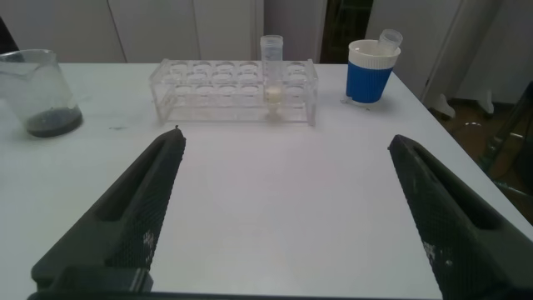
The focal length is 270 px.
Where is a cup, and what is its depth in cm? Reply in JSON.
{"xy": [36, 92], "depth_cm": 34.8}
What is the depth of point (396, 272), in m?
0.238
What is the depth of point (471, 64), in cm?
166.9
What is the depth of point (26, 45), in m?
1.158
